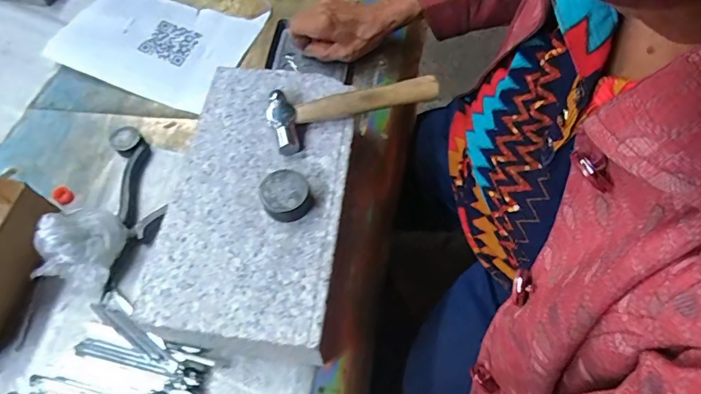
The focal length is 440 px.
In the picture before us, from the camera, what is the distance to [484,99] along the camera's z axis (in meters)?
0.388

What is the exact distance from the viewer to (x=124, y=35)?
0.539 m

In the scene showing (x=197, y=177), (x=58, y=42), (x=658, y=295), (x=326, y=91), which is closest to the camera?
(x=658, y=295)

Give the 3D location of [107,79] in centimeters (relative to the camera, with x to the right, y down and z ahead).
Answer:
(-28.2, -13.6, 51.1)

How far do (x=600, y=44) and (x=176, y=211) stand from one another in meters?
0.311

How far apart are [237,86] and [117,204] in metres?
0.177

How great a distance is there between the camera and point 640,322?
0.595 ft

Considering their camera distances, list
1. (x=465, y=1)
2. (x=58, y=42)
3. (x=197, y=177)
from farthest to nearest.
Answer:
1. (x=58, y=42)
2. (x=465, y=1)
3. (x=197, y=177)

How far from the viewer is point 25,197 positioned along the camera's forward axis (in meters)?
0.386

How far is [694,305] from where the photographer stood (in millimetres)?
149

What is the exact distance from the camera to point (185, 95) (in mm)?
518

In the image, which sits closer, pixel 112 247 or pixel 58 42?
pixel 112 247

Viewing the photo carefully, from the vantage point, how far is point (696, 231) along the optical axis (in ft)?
0.534

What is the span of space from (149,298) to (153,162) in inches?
7.50

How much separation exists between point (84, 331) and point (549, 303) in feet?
1.227

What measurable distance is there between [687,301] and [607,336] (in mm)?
68

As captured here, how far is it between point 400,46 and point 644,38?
34.9 centimetres

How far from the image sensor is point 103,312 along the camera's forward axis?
397 mm

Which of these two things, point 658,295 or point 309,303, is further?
point 309,303

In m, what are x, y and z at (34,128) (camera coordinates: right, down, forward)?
(-0.356, -0.077, 0.498)

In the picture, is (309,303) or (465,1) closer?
(309,303)

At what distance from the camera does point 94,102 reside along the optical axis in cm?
51.4

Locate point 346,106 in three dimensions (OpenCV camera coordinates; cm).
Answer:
(-0.4, -7.9, 38.4)
